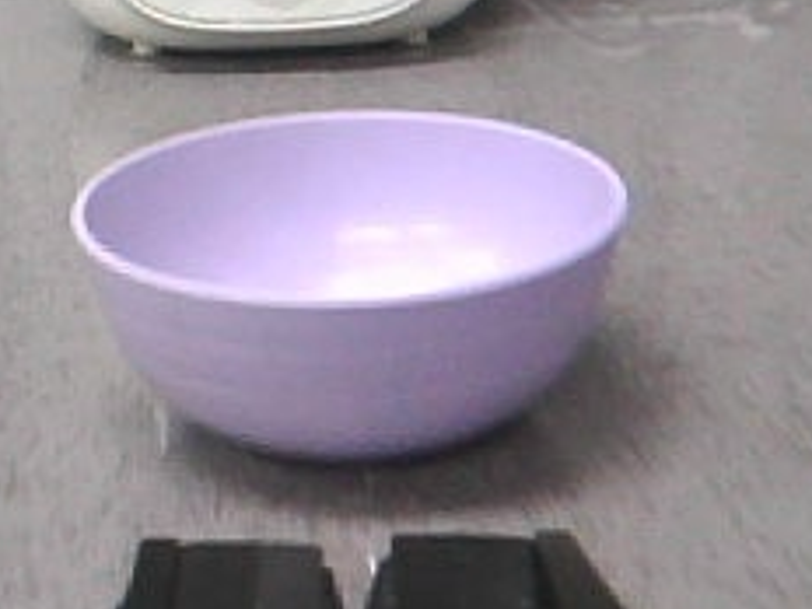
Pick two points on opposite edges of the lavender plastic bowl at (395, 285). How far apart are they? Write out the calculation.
Real size ≈ 11.3 cm
Endpoints: (99, 285), (603, 285)
Size in the image = 603 - 99 = 504 px
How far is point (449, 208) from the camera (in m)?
0.472
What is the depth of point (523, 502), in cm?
39.2
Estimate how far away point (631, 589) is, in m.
0.357
